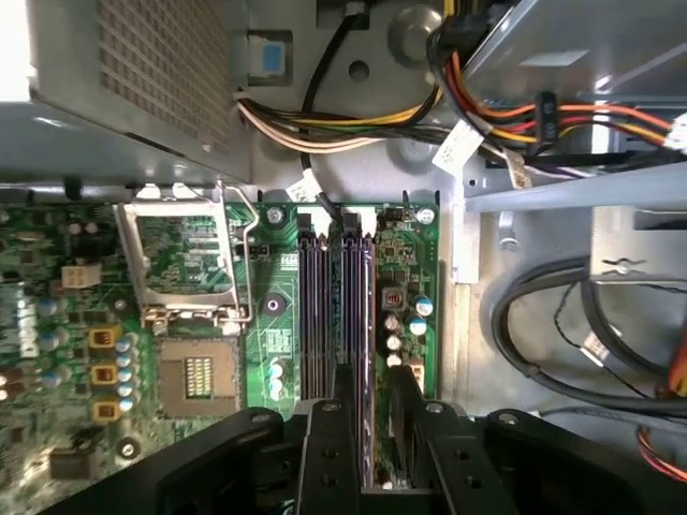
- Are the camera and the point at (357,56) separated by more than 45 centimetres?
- No.
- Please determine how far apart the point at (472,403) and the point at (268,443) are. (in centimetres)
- 15.5 centimetres.
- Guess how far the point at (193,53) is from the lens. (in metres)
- 0.128 metres.
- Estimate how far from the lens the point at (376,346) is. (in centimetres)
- 20.2 centimetres.
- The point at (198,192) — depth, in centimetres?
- 17.6 centimetres.
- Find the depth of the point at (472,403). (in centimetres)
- 22.8 centimetres.
